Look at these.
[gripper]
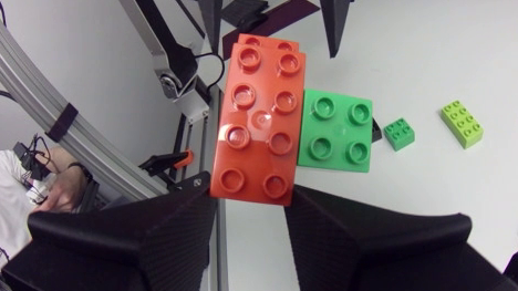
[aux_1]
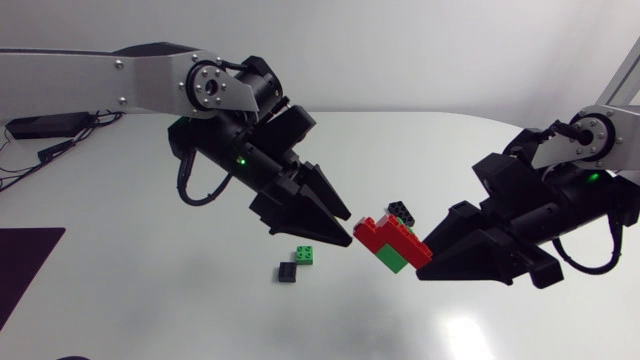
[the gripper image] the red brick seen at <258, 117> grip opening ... 3 cm
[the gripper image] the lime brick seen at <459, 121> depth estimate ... 23 cm
